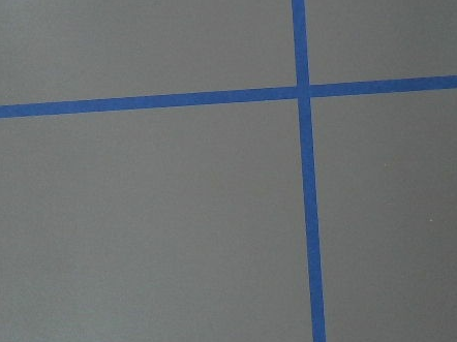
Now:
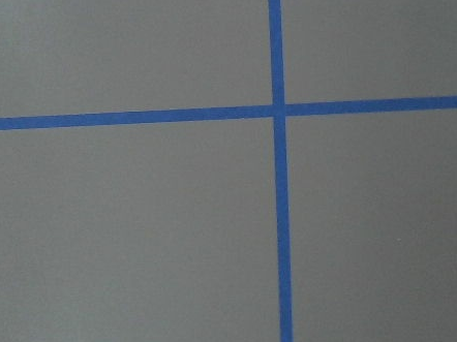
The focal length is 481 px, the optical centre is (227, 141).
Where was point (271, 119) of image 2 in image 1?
[296, 101]
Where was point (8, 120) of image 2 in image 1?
[26, 107]
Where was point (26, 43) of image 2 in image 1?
[41, 28]
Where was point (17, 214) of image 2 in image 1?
[38, 203]
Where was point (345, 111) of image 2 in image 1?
[373, 91]
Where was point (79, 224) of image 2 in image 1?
[101, 212]
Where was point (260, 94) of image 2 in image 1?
[284, 75]
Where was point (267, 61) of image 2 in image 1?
[290, 41]
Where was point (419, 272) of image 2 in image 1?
[450, 254]
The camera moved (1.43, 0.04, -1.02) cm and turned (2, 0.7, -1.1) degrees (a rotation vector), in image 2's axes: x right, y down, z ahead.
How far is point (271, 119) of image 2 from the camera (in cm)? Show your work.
Match in image 1: (296, 101)
Lens distortion: small
Corrected for the turn = (296, 101) rotated by (-2, -0.7, 1.1) degrees = (290, 119)
Parallax in x = 290 - 271 = 19 px
Pixels from centre = 290 - 227 = 63 px
Depth = (focal length * move right - pixels from centre * move ahead) / parallax = (481 * 1.43 - 63 * (-1.02)) / 19 = (687.83 - (-64.26)) / 19 = 752.09 / 19 = 39.6 cm
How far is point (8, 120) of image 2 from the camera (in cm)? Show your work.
Match in image 1: (26, 107)
Lens distortion: small
Corrected for the turn = (26, 107) rotated by (-2, -0.7, 1.1) degrees = (20, 120)
Parallax in x = 20 - 8 = 12 px
Pixels from centre = 20 - 227 = -207 px
Depth = (focal length * move right - pixels from centre * move ahead) / parallax = (481 * 1.43 - (-207) * (-1.02)) / 12 = (687.83 - 211.14) / 12 = 476.69 / 12 = 39.7 cm
